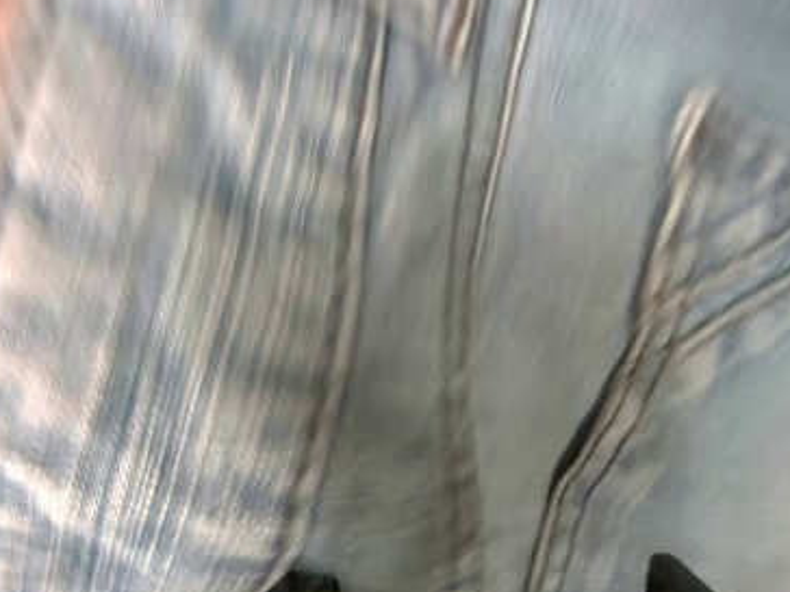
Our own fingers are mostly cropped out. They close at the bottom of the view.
- fingertips to the jeans at (524, 265) (millimetres): 78
